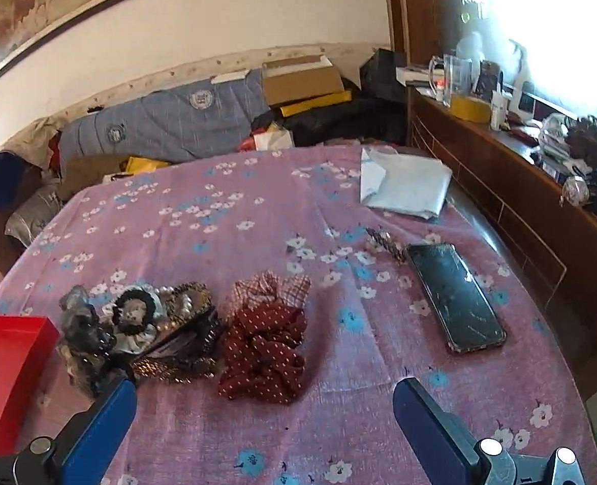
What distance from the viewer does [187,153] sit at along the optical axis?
5.156ft

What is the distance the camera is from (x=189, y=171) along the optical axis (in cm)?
66.9

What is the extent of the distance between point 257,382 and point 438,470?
194mm

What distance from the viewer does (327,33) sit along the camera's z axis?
151.3 cm

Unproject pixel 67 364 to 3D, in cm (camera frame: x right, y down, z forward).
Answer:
(-24.0, 12.0, 24.1)

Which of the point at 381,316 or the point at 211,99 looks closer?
the point at 381,316

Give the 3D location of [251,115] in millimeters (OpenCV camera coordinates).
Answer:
(-225, -669, 1517)

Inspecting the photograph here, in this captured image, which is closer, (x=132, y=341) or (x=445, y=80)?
(x=132, y=341)

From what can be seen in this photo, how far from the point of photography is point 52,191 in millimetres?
1498

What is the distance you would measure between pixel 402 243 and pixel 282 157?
0.361 meters

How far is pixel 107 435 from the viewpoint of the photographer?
0.069 m

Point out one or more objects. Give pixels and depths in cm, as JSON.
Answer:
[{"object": "dark red scrunchie", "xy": [263, 355], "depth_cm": 24.8}, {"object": "phone", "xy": [456, 304], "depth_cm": 30.5}]

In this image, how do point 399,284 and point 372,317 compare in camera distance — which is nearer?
point 372,317

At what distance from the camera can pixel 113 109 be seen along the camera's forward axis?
5.199ft

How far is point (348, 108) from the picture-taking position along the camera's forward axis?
4.052 feet

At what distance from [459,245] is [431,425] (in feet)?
1.209

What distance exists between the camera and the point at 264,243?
1.396 ft

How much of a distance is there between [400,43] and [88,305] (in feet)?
5.323
